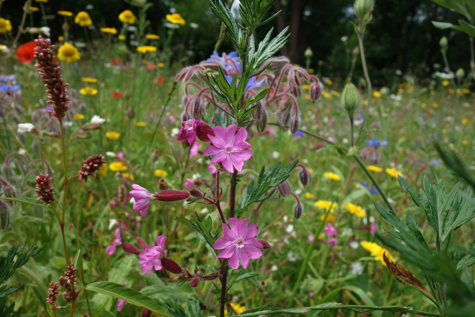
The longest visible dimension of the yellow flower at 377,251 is 0.035 m.
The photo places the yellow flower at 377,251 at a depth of 0.356 m.
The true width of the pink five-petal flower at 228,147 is 0.024 m.
